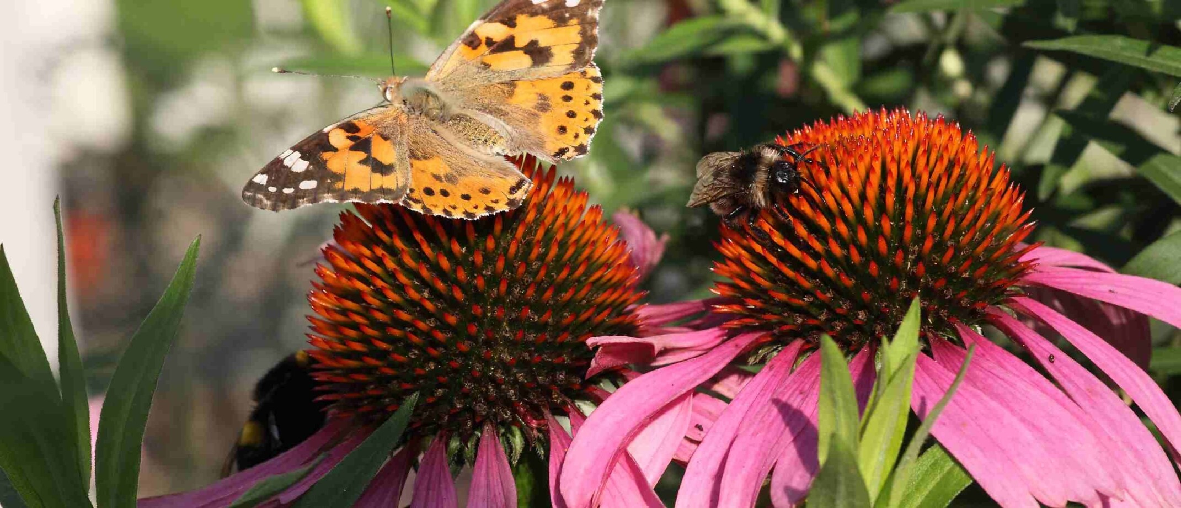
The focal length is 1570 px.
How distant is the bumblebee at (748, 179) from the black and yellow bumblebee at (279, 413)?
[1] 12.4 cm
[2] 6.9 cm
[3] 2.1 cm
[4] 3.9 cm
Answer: 2
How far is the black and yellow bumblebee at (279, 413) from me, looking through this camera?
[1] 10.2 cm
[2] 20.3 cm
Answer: 2
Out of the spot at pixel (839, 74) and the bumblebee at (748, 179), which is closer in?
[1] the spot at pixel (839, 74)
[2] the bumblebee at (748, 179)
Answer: 2
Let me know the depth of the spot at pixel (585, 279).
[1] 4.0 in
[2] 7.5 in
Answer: 2
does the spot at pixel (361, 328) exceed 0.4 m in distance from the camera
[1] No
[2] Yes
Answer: 1
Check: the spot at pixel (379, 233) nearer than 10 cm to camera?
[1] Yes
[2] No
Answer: 2
